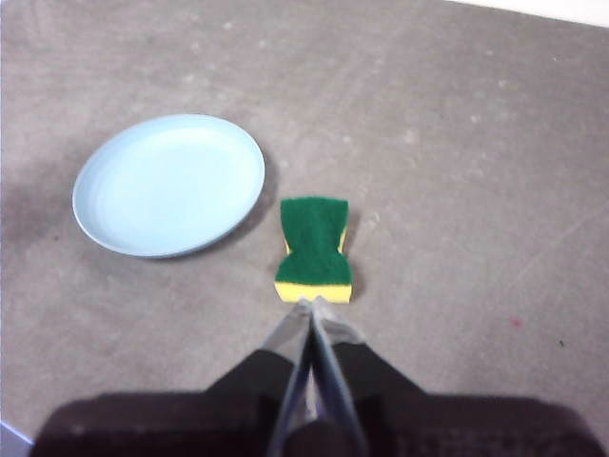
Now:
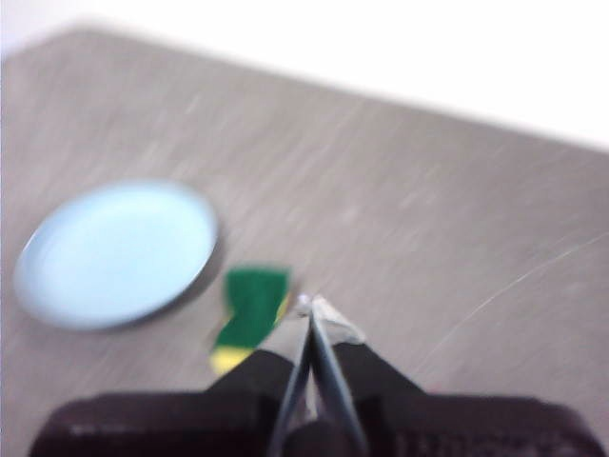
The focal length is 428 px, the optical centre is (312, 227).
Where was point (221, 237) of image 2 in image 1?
[273, 165]
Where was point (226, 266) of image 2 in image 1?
[281, 196]
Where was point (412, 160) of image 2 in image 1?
[479, 71]
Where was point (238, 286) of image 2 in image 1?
[294, 217]
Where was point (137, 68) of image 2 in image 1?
out of view
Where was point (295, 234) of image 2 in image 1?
[351, 159]
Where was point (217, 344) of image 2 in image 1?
[280, 274]
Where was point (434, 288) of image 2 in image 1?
[508, 213]
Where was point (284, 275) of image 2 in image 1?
[342, 204]
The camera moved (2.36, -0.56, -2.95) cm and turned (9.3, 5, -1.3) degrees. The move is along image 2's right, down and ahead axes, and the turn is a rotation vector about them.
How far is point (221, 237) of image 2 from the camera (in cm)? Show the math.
Match in image 1: (273, 165)
Lens distortion: small
Without the rotation = (273, 165) rotated by (-9.3, -5, 1.3) degrees = (236, 233)
Parallax in x = 236 − 221 = 15 px
Pixels from centre = 236 − 312 = -76 px
Depth = (focal length × move right − pixels from centre × move ahead) / parallax = (428 × 2.36 − (-76) × (-2.95)) / 15 = (1010.08 − 224.2) / 15 = 785.88 / 15 = 52.4 cm
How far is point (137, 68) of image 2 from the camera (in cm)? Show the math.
Match in image 1: out of view, so can't triangulate
Depth by eye ≈ 83.4 cm
